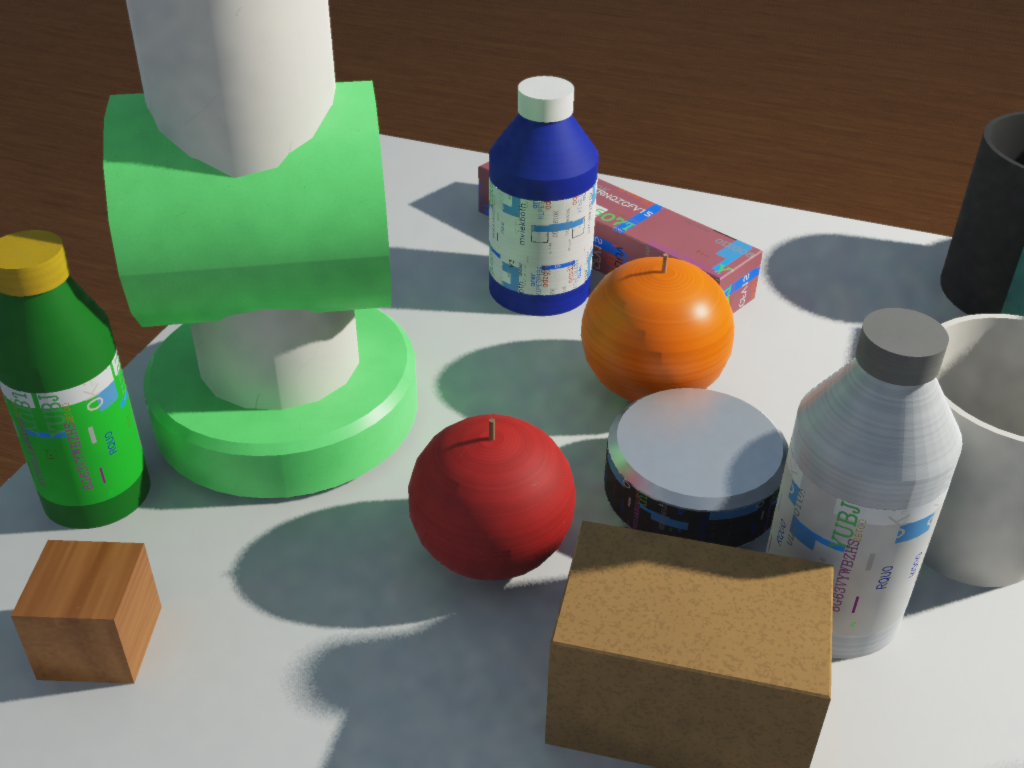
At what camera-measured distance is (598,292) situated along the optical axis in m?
0.575

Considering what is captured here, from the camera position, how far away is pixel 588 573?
0.423 metres

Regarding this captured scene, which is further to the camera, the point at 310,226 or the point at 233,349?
the point at 233,349

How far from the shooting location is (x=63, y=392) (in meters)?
0.475

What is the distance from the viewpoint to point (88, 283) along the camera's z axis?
200.3 cm

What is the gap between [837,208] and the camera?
224.6 centimetres

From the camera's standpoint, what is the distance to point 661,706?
1.330ft

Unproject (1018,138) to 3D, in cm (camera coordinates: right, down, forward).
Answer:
(30.1, -14.6, 66.8)

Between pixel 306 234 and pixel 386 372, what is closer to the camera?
pixel 306 234

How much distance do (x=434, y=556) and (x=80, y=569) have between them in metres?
0.143

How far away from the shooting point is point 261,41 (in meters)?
0.433

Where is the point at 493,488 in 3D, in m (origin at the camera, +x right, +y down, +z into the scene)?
(-0.008, 0.043, 0.460)

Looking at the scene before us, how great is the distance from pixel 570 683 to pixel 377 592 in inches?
4.69

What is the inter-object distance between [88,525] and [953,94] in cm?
260.4

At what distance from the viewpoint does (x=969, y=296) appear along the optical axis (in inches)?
26.11

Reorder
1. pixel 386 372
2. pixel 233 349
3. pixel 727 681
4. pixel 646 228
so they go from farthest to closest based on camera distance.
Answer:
pixel 646 228 > pixel 386 372 > pixel 233 349 > pixel 727 681

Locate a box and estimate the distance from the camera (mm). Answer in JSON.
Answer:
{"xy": [689, 653], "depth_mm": 395}

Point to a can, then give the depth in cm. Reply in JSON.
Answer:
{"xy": [695, 466], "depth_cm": 51.0}
